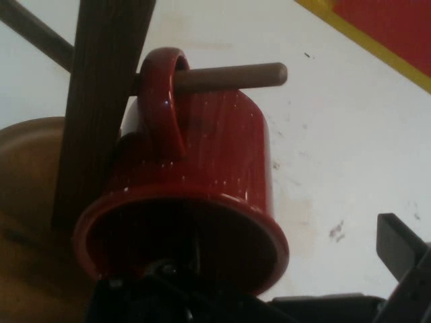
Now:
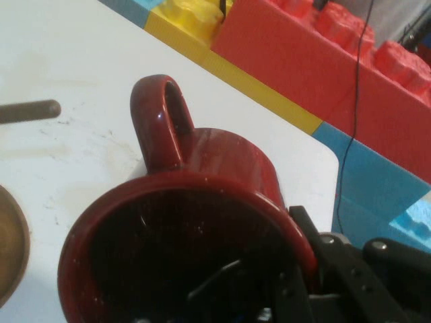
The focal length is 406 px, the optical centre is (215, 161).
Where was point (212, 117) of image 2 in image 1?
[356, 87]
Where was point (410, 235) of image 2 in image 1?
out of view
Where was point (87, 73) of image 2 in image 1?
[226, 34]
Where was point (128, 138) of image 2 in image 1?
[271, 107]
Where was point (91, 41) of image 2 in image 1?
out of view
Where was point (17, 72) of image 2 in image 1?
[160, 31]
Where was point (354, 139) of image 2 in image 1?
out of view
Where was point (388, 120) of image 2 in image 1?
out of view
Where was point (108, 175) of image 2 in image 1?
hidden
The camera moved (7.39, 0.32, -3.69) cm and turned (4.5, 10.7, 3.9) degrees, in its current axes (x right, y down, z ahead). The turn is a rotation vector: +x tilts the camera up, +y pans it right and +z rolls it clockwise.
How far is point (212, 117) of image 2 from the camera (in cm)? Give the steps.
In image 1: (356, 87)
Lens distortion: small
Corrected for the turn = (356, 87) rotated by (-4.5, -10.7, -3.9) degrees = (270, 116)
Shift in x = 270 - 212 = 58 px
Pixels from centre = 270 - 215 = 55 px
Depth = (focal length * move right - pixels from centre * move ahead) / shift = (406 * 7.39 - 55 * (-3.69)) / 58 = (3000.34 - (-202.95)) / 58 = 3203.29 / 58 = 55.2 cm
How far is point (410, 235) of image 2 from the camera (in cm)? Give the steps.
In image 1: out of view, so can't triangulate
Depth: about 104.9 cm
